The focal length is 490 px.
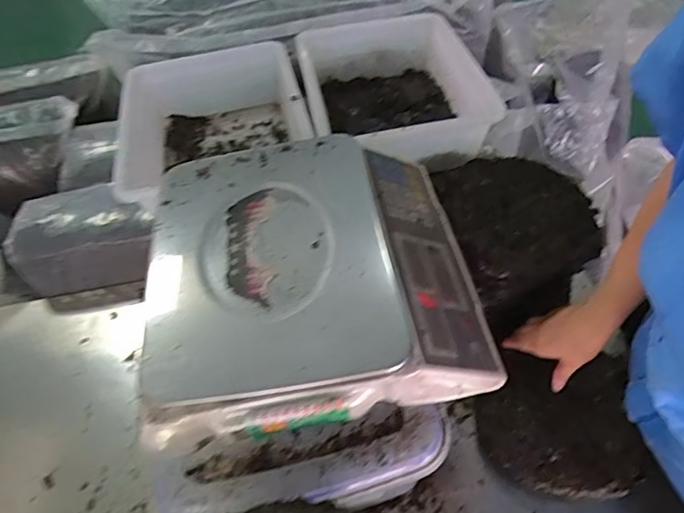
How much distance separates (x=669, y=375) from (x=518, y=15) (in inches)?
50.45

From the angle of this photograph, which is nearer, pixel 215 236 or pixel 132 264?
pixel 215 236

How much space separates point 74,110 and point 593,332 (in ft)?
3.070

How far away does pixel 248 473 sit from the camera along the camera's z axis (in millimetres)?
484

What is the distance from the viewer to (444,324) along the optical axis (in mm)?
488

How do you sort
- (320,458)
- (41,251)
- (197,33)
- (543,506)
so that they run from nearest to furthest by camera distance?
(320,458) → (543,506) → (41,251) → (197,33)

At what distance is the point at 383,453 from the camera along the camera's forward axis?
478 mm

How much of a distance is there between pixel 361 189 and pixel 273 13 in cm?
71.5

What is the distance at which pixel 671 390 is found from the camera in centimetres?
37.4

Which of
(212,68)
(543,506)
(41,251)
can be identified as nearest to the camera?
(543,506)

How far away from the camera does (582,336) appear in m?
0.545

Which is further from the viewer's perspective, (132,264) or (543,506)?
(132,264)

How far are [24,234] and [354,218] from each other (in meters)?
0.566

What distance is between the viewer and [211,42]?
3.322 ft

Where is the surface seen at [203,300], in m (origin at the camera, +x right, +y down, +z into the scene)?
(-0.132, 0.042, 0.480)

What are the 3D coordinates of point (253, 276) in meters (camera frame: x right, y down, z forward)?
(-0.086, 0.020, 0.490)

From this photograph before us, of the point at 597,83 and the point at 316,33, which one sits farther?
the point at 597,83

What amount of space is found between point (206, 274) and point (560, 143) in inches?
25.19

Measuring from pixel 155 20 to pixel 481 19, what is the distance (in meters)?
0.702

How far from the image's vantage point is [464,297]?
0.538 m

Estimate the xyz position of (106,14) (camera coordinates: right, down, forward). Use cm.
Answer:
(-49.4, -51.0, 106.3)

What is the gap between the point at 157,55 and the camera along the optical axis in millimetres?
987

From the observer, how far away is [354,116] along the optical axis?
927mm
